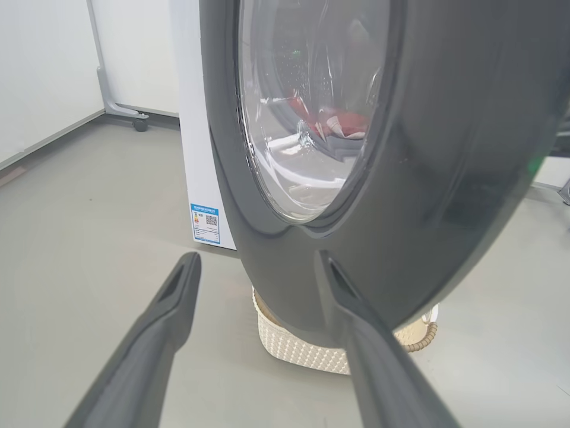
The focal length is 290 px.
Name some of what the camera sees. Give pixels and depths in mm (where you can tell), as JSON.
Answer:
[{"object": "glass", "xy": [329, 121]}, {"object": "blue label", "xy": [205, 224], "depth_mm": 633}]

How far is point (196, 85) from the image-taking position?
1.509 ft

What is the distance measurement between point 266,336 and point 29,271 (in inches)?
21.08

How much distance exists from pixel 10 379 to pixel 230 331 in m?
0.36

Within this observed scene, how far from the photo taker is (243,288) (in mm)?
619

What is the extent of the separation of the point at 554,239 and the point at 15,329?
1.41 m

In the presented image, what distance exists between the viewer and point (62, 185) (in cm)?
82.0

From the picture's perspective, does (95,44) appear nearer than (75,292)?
No

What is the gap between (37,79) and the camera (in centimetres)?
81.1

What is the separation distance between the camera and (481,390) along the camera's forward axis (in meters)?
0.52

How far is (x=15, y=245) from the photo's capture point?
0.61m

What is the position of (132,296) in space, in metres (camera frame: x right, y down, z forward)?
(-0.309, 0.168, 0.556)

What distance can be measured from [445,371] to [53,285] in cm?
78.3

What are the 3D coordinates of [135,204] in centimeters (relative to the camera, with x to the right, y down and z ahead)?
(-42.5, -2.6, 79.0)

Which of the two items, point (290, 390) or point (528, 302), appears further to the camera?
point (528, 302)

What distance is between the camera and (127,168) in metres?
0.94

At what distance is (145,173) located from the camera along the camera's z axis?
928 mm

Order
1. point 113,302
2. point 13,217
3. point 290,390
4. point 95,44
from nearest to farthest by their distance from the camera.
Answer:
point 290,390, point 113,302, point 13,217, point 95,44
